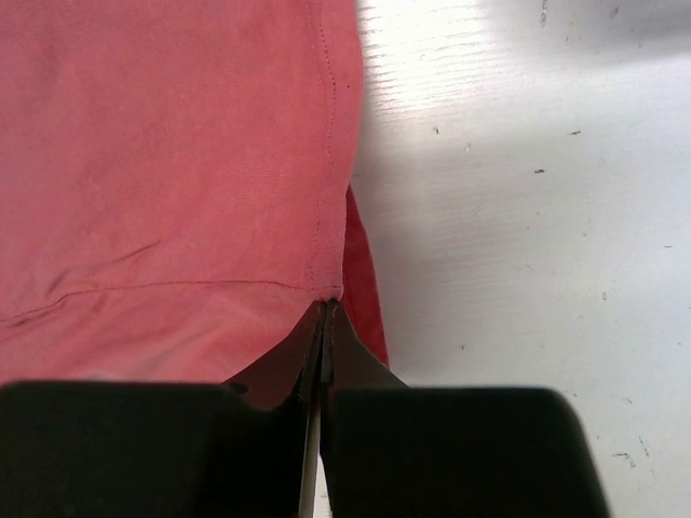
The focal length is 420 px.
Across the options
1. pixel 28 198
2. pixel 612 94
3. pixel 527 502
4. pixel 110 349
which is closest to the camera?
pixel 527 502

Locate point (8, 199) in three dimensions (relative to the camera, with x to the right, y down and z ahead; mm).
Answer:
(-174, -34, 215)

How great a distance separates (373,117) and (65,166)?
154 millimetres

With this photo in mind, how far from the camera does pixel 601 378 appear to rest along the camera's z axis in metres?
0.229

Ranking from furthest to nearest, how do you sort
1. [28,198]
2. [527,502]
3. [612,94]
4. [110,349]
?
[110,349]
[28,198]
[612,94]
[527,502]

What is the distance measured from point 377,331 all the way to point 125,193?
147 mm

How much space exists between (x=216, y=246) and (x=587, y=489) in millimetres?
204

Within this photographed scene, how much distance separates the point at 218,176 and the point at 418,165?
0.096 meters

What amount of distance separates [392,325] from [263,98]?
131mm

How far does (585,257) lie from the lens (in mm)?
208

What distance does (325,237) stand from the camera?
0.662 ft

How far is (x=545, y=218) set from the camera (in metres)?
0.204

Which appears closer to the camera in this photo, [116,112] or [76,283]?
[116,112]

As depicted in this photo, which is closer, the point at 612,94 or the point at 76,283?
the point at 612,94

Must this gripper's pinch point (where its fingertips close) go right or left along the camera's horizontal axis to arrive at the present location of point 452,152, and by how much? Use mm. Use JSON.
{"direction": "right", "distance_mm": 57}

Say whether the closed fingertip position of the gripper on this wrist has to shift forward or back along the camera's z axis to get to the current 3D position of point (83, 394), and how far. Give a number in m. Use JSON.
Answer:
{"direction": "back", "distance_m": 0.116}

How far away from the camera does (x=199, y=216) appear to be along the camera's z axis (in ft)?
0.692

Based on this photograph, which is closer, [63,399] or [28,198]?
[63,399]

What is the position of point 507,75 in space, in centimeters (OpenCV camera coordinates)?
(7.2, -8.4, 18.5)

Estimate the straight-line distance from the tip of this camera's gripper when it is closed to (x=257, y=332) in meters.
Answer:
0.087

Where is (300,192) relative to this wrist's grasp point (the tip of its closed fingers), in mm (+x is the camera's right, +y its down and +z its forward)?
(-15, -52, 54)

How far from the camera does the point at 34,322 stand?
9.29 inches

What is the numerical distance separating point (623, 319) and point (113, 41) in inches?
11.08

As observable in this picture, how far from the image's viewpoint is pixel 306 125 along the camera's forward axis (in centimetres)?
19.4

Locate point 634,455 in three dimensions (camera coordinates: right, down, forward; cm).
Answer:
(16.8, 11.1, 24.3)

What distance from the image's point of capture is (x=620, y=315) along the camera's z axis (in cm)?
21.6

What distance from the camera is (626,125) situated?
0.614 feet
